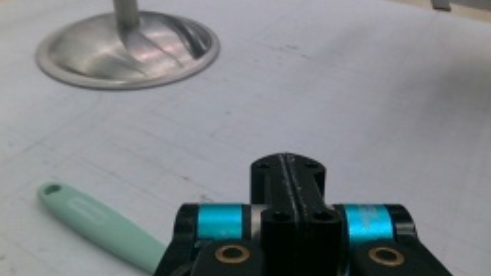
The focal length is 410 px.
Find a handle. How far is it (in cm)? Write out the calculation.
Position in the image: (99, 222)
Edge pixels: (89, 241), (109, 209)
Size in the image = sqrt((109 - 89)**2 + (241 - 209)**2) = 38 px
Actual size ~ 1.7 cm
Depth = focal length * actual size / size in the image = 410 * 1.7 / 38 = 18.3 cm
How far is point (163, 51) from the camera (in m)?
0.333
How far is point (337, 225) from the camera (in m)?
0.074
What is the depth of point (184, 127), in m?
0.262
